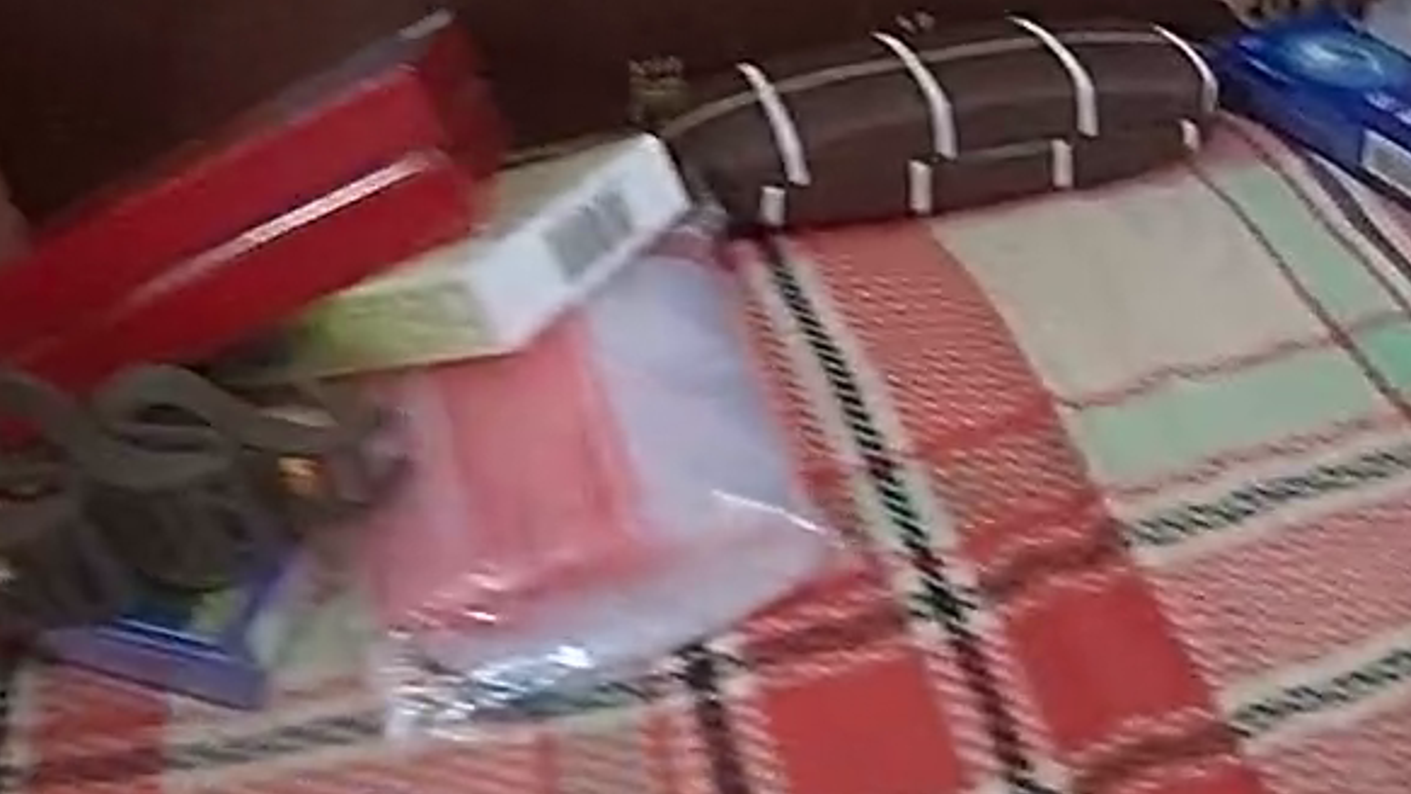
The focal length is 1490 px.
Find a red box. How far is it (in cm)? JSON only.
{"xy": [228, 221], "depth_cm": 27.8}
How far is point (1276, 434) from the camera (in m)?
0.292
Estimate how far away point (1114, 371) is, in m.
0.310
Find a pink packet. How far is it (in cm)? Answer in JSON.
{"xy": [567, 490], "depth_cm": 26.1}
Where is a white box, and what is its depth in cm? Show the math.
Position in the image: (543, 245)
Edges: (351, 376), (664, 148)
Apparent size = sqrt((664 - 351)^2 + (376 - 148)^2) = 387 px
True size: about 8.0 cm
Depth = focal length * true size / apparent size = 1490 * 8.0 / 387 = 30.8 cm
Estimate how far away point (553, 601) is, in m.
0.257
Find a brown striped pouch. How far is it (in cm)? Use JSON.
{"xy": [933, 117], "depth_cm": 34.3}
